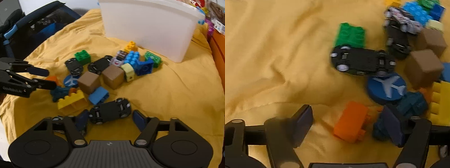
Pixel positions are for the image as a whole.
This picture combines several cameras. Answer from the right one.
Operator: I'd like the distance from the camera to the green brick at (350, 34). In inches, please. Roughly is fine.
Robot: Approximately 8 inches.
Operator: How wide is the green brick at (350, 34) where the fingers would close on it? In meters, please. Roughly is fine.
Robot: Approximately 0.03 meters.
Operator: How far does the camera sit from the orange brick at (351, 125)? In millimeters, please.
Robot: Approximately 157 millimeters.
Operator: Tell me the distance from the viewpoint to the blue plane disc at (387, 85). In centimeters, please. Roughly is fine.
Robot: Approximately 19 centimeters.
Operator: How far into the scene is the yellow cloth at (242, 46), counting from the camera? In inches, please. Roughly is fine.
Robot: Approximately 8 inches.
